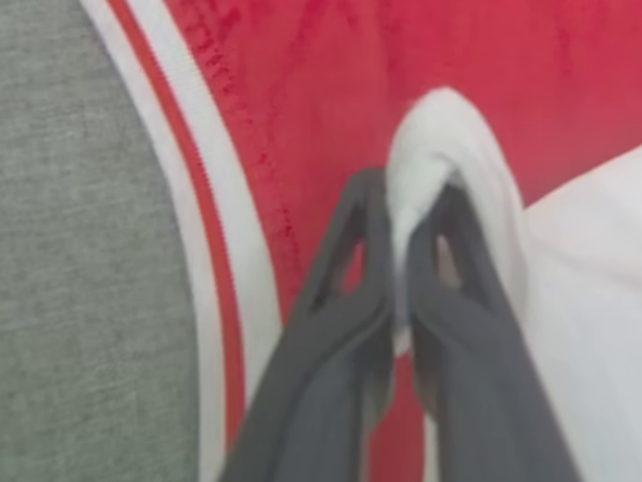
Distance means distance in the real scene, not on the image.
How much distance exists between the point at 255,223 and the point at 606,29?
101mm

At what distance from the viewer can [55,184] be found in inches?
6.48

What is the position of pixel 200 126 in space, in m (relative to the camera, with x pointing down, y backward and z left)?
(-0.025, -0.167, 0.025)

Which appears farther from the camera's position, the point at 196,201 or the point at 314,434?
the point at 196,201

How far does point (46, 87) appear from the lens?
17.0cm

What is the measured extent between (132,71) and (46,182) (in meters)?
0.029

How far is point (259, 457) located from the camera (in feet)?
0.227

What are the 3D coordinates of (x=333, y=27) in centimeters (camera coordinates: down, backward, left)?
(-4.8, -17.1, -0.3)

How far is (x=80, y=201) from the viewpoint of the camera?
16.4 centimetres

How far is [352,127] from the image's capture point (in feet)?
0.544

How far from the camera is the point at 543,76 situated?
0.179m

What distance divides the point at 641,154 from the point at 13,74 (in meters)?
0.139

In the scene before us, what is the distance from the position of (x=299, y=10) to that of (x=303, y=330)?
109 mm

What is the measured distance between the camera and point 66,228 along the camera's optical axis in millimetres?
162

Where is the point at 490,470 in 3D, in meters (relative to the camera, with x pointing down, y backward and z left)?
(0.019, -0.067, -0.014)

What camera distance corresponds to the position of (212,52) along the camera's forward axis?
0.169m

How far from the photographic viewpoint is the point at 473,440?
69 mm
